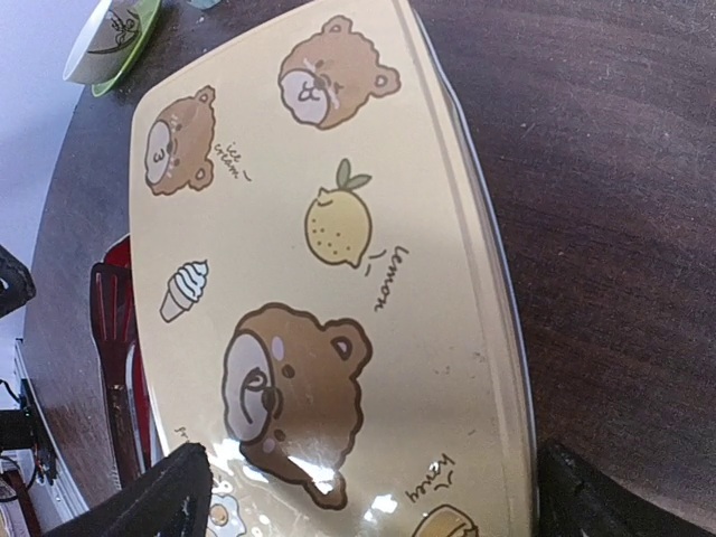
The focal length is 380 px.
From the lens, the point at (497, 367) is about 0.074 meters away.
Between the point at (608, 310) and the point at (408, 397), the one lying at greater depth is the point at (608, 310).
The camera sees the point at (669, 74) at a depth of 0.100 meters.
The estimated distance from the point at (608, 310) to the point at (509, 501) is 0.073 meters.
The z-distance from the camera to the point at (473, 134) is 0.139 meters.
